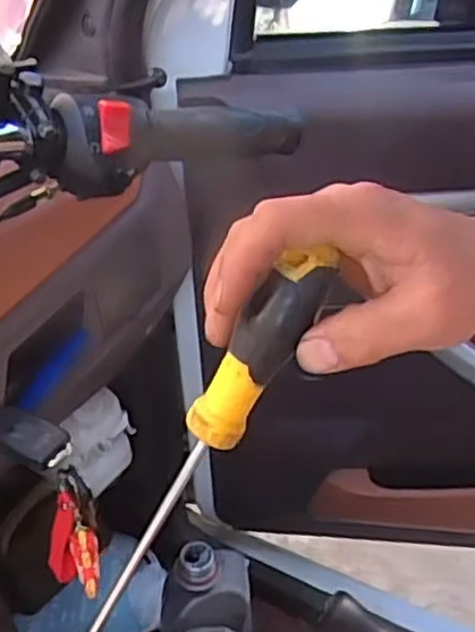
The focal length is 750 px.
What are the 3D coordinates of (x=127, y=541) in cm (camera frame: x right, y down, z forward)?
(-15.4, 31.4, 105.3)

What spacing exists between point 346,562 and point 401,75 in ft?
3.025

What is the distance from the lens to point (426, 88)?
2.256 ft

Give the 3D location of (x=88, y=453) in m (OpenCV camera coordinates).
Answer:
(-0.169, 0.156, 0.851)

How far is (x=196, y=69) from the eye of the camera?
703mm

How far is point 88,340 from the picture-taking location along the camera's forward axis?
62.5 centimetres

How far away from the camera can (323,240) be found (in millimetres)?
314

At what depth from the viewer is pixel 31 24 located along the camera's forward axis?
2.250 ft

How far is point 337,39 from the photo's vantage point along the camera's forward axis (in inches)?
27.45

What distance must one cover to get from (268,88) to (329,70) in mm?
60

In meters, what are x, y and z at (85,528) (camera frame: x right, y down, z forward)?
(-0.110, 0.152, 0.541)

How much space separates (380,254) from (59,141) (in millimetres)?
217

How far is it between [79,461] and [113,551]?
9.80 inches

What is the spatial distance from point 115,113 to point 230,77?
0.957ft

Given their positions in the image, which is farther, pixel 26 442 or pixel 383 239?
pixel 26 442

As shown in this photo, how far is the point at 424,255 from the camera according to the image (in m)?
0.315

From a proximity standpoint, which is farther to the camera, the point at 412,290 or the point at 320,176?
the point at 320,176

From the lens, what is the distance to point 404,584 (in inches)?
51.73

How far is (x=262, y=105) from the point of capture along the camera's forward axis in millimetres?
703

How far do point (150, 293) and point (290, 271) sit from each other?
377mm

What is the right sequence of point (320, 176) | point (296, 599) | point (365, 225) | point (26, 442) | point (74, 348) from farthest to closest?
point (296, 599)
point (320, 176)
point (74, 348)
point (26, 442)
point (365, 225)

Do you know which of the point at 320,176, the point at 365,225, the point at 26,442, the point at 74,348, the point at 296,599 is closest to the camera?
the point at 365,225

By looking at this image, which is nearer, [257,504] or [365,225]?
[365,225]
